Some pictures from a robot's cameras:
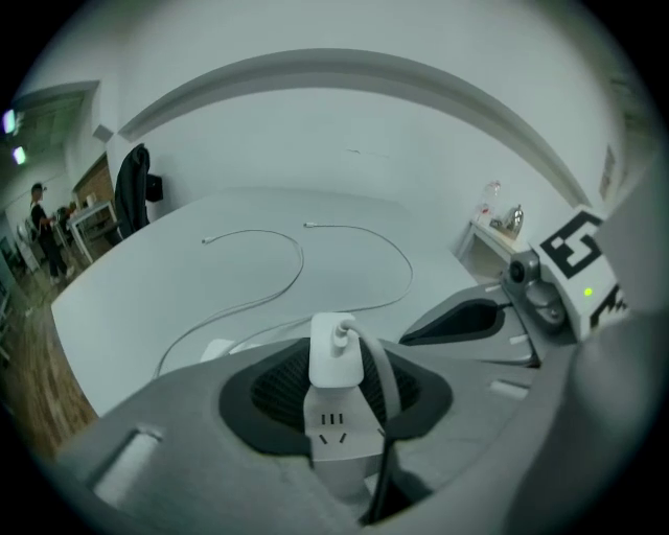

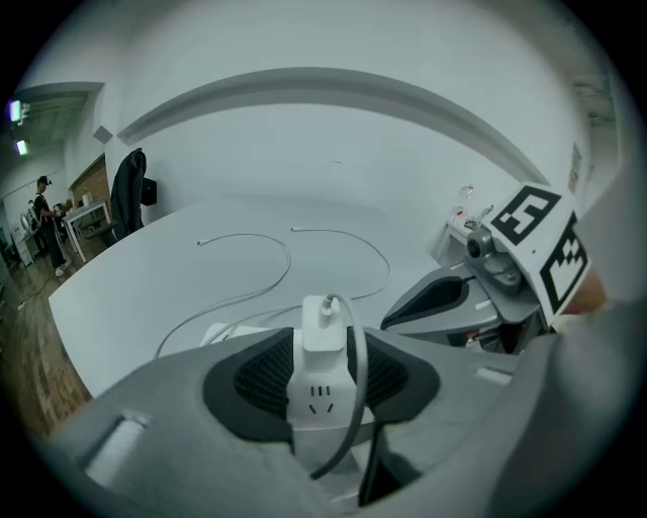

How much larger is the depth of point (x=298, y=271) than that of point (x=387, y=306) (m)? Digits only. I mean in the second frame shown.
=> 0.052
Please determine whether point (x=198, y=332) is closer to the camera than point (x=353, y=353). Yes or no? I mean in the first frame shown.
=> No
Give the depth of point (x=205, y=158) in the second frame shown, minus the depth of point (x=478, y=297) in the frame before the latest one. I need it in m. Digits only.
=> 0.736
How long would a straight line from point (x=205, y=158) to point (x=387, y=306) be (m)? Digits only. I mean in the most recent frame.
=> 1.408
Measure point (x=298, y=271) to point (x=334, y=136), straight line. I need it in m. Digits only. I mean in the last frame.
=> 0.893
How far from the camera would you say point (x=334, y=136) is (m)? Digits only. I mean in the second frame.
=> 0.760
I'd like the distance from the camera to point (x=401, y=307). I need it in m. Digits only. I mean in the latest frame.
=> 0.142
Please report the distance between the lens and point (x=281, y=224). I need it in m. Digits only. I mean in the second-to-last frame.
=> 0.417
